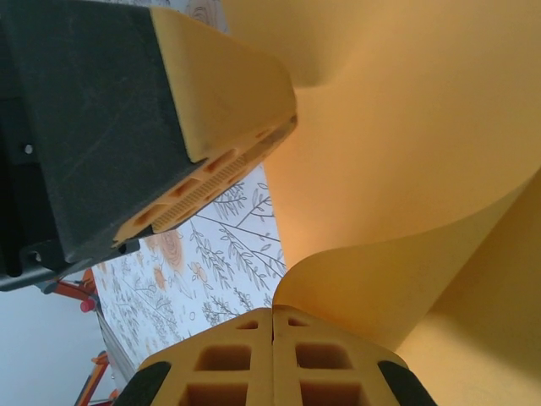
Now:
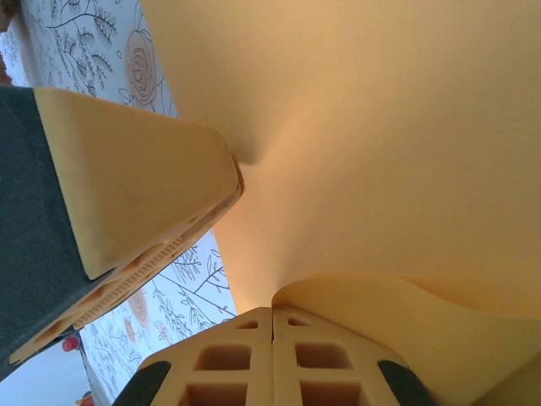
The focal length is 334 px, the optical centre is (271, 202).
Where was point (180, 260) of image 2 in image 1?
[225, 198]
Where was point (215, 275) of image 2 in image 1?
[260, 206]
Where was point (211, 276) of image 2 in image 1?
[256, 207]
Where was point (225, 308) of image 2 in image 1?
[267, 235]
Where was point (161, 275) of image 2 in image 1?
[202, 216]
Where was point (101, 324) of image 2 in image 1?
[126, 279]
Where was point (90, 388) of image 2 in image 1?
[105, 347]
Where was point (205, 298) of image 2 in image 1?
[247, 229]
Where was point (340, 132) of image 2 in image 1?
[388, 66]
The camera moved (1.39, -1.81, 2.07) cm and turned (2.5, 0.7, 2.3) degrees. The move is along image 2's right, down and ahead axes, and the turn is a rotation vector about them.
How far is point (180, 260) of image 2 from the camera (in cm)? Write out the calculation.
Same point in image 1: (225, 198)
Lens distortion: small
With the camera's turn undone = (225, 198) rotated by (-2.5, -0.7, -2.3) degrees = (221, 215)
Shift in y = 215 - 260 = -45 px
Pixels from centre = 215 - 202 = 13 px
Depth = (focal length * move down - pixels from centre * move ahead) / shift = (334 * (-1.81) - 13 * 2.07) / (-45) = (-604.54 - 26.91) / (-45) = -631.45 / (-45) = 14.0 cm
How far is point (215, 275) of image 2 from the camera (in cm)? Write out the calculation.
Same point in image 1: (260, 206)
Lens distortion: small
With the camera's turn undone = (260, 206) rotated by (-2.5, -0.7, -2.3) degrees = (256, 221)
Shift in y = 221 - 275 = -54 px
Pixels from centre = 221 - 202 = 19 px
Depth = (focal length * move down - pixels from centre * move ahead) / shift = (334 * (-1.81) - 19 * 2.07) / (-54) = (-604.54 - 39.33) / (-54) = -643.87 / (-54) = 11.9 cm
